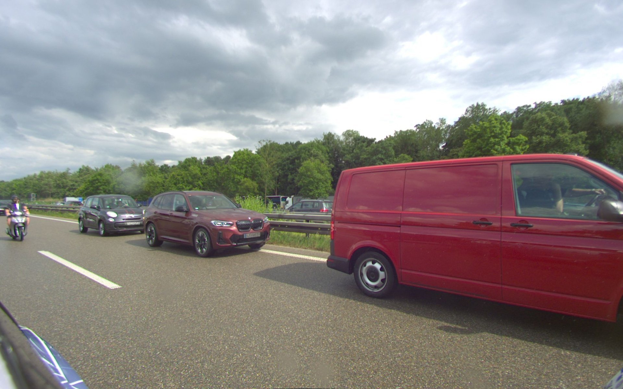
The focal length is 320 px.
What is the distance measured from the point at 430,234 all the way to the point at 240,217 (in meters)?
5.24

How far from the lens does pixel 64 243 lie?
11.2m

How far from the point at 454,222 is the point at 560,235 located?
3.27 ft

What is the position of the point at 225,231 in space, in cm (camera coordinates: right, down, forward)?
(-192, 88, 763)

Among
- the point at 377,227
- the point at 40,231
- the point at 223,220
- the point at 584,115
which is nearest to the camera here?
the point at 377,227

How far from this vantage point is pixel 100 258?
8.17 meters

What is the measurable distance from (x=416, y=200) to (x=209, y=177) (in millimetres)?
66408

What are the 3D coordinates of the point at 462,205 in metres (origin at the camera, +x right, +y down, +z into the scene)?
(1.85, 0.14, 3.84)

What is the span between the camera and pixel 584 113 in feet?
164

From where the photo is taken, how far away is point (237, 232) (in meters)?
7.90

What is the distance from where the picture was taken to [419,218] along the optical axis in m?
4.14

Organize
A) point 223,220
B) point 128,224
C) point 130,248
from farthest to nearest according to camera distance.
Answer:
point 128,224, point 130,248, point 223,220

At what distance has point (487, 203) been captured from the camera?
3.68 m

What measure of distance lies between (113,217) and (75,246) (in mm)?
2316

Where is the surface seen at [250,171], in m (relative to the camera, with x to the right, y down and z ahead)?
(-10.35, -3.91, 60.04)

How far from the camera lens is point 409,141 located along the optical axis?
78637 mm

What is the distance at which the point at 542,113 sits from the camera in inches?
2162

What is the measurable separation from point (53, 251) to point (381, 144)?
66.6m

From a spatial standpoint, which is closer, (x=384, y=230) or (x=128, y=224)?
(x=384, y=230)

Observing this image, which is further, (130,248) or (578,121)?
(578,121)

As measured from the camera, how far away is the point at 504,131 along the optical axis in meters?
31.2

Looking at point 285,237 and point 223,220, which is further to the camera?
point 285,237

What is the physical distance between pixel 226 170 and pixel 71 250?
177ft
